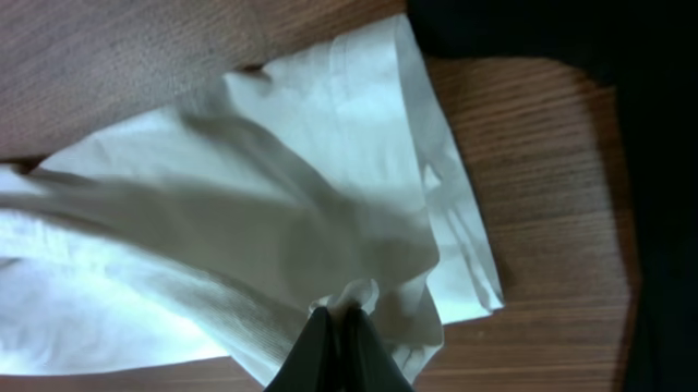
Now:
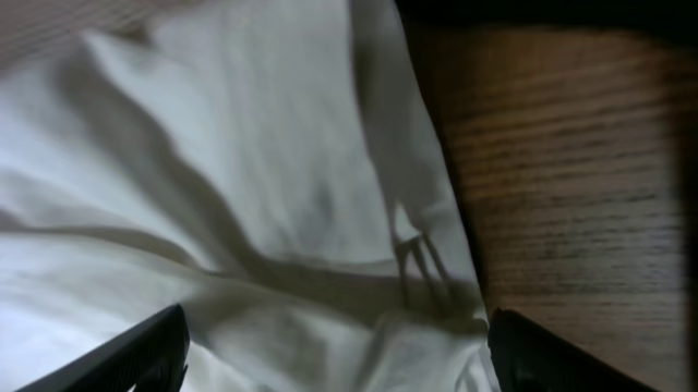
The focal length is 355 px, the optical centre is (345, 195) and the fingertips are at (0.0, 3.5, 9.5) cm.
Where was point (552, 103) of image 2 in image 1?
[515, 98]
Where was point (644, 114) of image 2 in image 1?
[569, 101]
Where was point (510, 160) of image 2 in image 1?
[494, 134]
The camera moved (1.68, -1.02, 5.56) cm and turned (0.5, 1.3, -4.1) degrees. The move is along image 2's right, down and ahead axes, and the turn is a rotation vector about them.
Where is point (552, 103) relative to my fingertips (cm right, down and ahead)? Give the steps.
Match in image 1: (515, 98)
Lens distortion: small
With the camera's turn undone = (515, 98) rotated by (-0.5, -1.3, 4.1) degrees = (511, 114)
Disparity in x = 511 − 552 = -41 px
Pixels from centre = 511 − 345 = 166 px
Depth = (focal length × move right − pixels from centre × move ahead) ÷ disparity = (355 × 1.68 − 166 × 5.56) ÷ (-41) = (596.4 − 922.96) ÷ (-41) = -326.56 ÷ (-41) = 8.0 cm
Right of the camera = (x − centre x) × depth ÷ focal length = (552 − 345) × 8.0 ÷ 355 = 4.7 cm
Down from the camera = (y − centre y) × depth ÷ focal length = (103 − 195) × 8.0 ÷ 355 = -2.1 cm
From the fingertips = (right, down, depth) − fingertips = (4.7, -2.1, 8.0) − (0.0, 3.5, 9.5) = (4.7, -5.6, -1.5) cm
Between the fingers? no
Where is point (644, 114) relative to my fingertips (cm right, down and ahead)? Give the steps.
Match in image 1: (569, 101)
Lens distortion: small
With the camera's turn undone = (569, 101) rotated by (-0.5, -1.3, 4.1) degrees = (563, 121)
Disparity in x = 563 − 644 = -81 px
Pixels from centre = 563 − 345 = 218 px
Depth = (focal length × move right − pixels from centre × move ahead) ÷ disparity = (355 × 1.68 − 218 × 5.56) ÷ (-81) = (596.4 − 1212.08) ÷ (-81) = -615.68 ÷ (-81) = 7.6 cm
Right of the camera = (x − centre x) × depth ÷ focal length = (644 − 345) × 7.6 ÷ 355 = 6.4 cm
Down from the camera = (y − centre y) × depth ÷ focal length = (114 − 195) × 7.6 ÷ 355 = -1.7 cm
From the fingertips = (right, down, depth) − fingertips = (6.4, -1.7, 7.6) − (0.0, 3.5, 9.5) = (6.4, -5.2, -1.9) cm
Between the fingers? no
